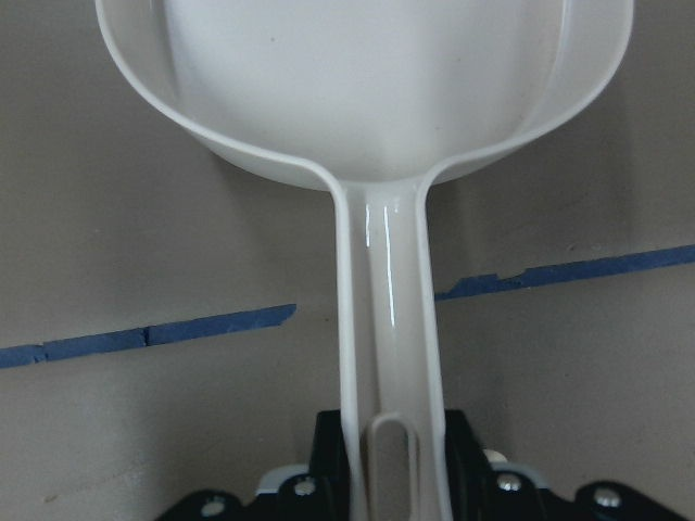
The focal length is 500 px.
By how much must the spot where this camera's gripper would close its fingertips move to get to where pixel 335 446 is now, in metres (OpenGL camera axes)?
(-0.017, 0.008, 0.026)

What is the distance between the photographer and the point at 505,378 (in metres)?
0.273

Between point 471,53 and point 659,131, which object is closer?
point 471,53

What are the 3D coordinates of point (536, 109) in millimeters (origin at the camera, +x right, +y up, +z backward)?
(86, 71, -232)

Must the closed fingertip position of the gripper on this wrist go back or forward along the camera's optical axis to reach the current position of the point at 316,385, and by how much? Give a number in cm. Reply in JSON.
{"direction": "forward", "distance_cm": 10.5}

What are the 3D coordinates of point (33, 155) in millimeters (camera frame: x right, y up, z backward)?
(-167, 56, -265)

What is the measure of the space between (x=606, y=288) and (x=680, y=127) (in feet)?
0.346

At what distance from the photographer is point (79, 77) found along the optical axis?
0.885 feet

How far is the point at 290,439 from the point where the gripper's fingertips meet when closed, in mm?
116

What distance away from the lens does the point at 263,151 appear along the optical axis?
0.167 meters

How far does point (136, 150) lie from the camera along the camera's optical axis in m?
0.269

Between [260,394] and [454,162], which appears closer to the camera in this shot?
[454,162]

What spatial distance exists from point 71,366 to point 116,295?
4.2cm

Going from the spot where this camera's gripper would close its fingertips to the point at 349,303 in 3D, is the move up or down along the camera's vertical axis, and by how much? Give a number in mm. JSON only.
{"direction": "up", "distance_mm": 45}

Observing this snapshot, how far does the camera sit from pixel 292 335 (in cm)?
26.7

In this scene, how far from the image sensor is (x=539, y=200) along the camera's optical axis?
282 mm

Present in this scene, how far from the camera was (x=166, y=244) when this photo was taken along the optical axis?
266mm

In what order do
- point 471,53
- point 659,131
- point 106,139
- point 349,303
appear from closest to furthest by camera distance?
point 349,303, point 471,53, point 106,139, point 659,131

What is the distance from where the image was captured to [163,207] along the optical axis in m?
0.267

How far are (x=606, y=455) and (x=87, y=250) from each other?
298 mm

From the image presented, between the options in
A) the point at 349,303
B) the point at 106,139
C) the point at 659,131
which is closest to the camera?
the point at 349,303

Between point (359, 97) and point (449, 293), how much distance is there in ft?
0.370

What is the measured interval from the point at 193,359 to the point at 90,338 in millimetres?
54

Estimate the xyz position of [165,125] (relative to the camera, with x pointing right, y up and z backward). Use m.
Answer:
(-0.100, 0.074, -0.271)

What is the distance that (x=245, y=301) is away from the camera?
267mm
